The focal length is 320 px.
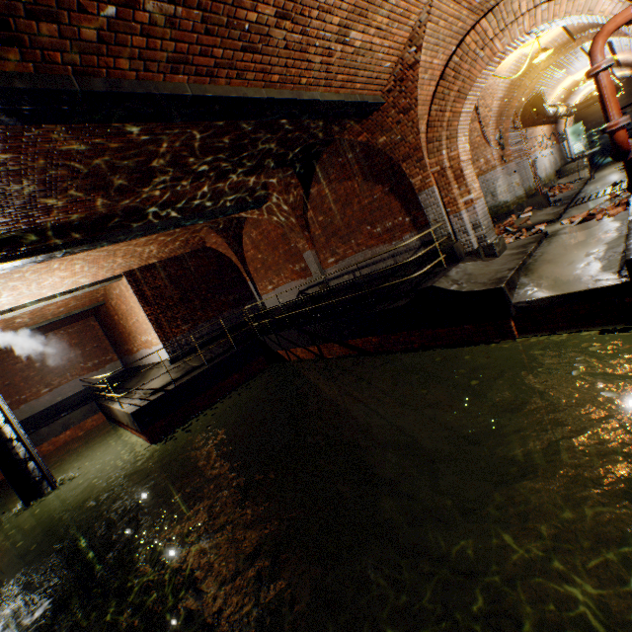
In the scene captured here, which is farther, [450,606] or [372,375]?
[372,375]

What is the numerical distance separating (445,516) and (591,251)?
257 inches

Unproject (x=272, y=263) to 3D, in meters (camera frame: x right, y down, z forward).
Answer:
(-1.93, -2.32, 13.88)

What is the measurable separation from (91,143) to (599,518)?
10.7 meters

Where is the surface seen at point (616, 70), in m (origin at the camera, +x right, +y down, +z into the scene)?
(17.29, -14.11, 18.17)

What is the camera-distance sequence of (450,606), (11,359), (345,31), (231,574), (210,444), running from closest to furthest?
(345,31) < (450,606) < (231,574) < (210,444) < (11,359)

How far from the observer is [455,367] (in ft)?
24.0

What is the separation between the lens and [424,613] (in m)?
6.09

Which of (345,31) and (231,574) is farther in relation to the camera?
(231,574)

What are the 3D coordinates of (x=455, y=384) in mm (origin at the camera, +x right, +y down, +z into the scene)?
(3323, 1632, 7516)

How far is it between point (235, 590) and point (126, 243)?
1041 cm

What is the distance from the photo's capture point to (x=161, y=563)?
10.2 meters

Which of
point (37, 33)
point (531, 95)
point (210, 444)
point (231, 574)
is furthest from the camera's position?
point (531, 95)

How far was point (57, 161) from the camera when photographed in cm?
481

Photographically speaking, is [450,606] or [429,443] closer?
[450,606]

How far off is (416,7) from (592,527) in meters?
9.55

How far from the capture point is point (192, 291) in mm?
13578

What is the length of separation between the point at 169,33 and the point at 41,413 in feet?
68.9

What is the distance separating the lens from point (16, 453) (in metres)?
9.35

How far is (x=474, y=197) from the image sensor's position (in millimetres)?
7777

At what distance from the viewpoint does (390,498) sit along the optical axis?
8742mm

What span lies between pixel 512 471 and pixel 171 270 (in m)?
13.3

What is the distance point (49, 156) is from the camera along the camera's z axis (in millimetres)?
4598
